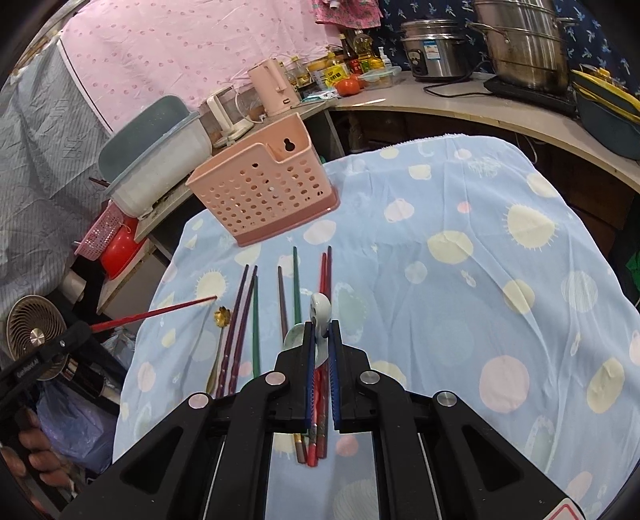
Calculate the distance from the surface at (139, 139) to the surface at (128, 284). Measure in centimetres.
54.8
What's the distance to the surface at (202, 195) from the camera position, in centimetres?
32.9
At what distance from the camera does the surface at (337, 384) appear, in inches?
2.8
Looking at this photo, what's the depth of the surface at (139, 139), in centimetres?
65.9
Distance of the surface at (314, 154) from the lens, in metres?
0.309
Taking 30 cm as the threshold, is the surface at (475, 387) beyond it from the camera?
no
